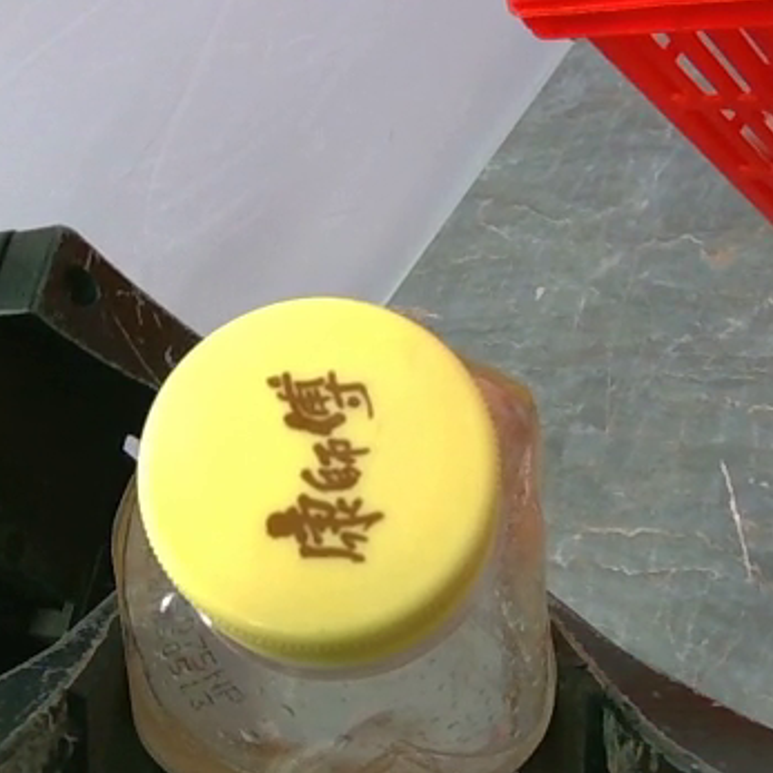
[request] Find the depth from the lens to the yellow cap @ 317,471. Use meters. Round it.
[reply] The distance from the camera to the yellow cap @ 317,471 is 0.07 m.
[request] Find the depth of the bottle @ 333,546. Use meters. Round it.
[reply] The distance from the camera to the bottle @ 333,546 is 0.07 m.
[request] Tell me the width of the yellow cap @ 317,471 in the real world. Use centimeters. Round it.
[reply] In reality, the yellow cap @ 317,471 is 3 cm wide.
